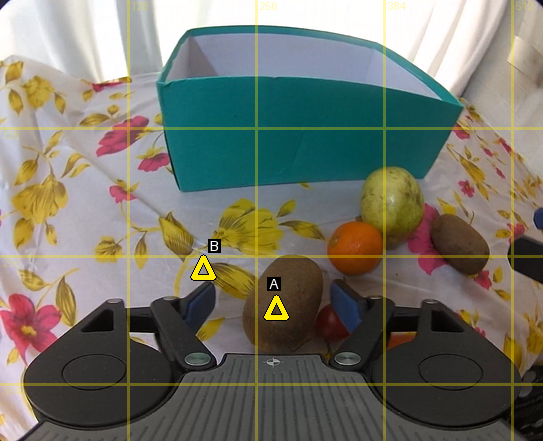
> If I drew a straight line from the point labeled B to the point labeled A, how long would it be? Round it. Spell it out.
Seven centimetres
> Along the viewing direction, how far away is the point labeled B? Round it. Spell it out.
Eighteen centimetres
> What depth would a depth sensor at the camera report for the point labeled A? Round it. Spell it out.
Fourteen centimetres
